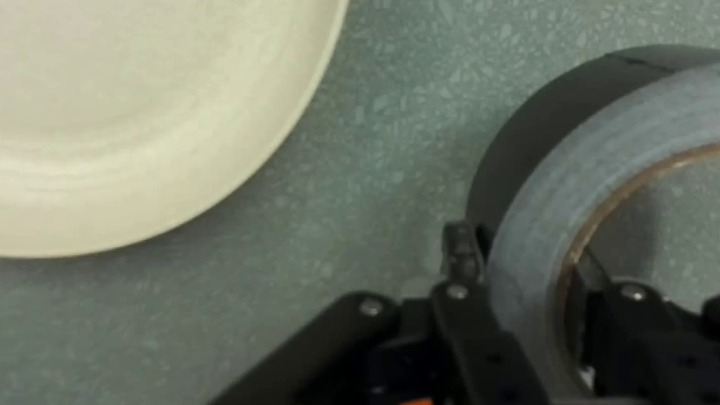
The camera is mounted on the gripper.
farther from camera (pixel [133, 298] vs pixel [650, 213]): Pixel [133, 298].
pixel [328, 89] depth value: 0.236 m.
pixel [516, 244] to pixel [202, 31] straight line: 0.144 m.
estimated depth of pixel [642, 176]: 0.136 m.
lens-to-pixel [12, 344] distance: 0.298 m.
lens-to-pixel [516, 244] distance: 0.148 m.
